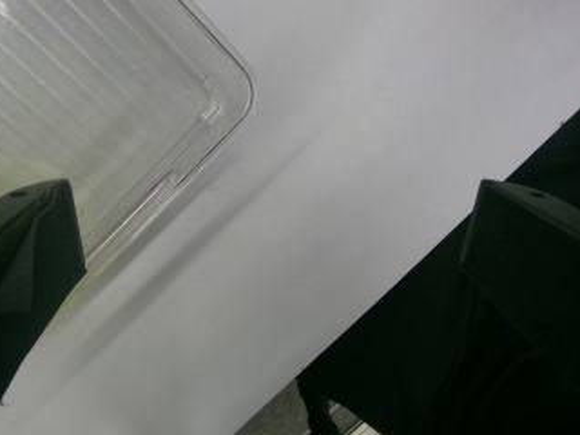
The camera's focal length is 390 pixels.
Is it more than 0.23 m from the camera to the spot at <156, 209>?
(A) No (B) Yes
(A)
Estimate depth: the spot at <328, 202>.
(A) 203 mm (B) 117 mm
(A)
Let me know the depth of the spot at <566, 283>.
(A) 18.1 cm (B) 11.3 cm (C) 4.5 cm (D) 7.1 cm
(D)
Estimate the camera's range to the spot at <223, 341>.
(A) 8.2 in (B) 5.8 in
(A)
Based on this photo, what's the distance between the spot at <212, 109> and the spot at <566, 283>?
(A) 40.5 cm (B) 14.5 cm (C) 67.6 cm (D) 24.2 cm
(B)
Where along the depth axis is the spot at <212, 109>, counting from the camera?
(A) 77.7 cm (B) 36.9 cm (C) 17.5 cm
(C)
